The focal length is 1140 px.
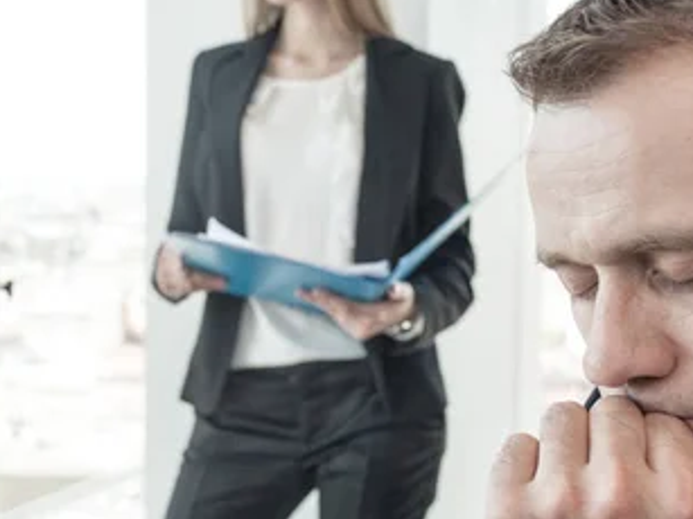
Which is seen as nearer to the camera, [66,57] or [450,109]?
[450,109]

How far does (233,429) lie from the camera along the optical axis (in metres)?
2.27

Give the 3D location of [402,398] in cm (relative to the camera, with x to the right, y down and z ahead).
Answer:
(11, 27, 227)

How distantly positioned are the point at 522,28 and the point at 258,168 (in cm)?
61

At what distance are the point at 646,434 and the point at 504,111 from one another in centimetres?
156

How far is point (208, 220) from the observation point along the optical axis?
226 centimetres

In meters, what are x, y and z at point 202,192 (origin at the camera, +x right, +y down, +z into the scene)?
(-0.29, -0.13, 2.27)

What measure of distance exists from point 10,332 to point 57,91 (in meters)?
0.66

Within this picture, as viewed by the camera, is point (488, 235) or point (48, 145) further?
point (48, 145)

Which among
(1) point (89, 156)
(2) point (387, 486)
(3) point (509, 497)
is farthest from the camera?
(1) point (89, 156)

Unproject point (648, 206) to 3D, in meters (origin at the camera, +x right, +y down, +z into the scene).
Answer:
(0.22, -0.04, 0.85)

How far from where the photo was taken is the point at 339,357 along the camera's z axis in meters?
2.23

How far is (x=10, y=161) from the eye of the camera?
9.36 ft

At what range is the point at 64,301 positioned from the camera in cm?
296

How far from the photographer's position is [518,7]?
2.34 meters

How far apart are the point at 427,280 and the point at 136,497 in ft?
4.01

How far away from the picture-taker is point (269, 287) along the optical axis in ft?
7.14

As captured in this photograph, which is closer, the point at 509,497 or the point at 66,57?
the point at 509,497

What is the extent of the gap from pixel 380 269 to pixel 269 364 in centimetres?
29

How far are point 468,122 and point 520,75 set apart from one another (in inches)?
55.0

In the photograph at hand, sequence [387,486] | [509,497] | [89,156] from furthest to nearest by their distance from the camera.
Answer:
[89,156], [387,486], [509,497]

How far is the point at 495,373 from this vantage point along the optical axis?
7.87 feet

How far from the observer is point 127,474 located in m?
3.09
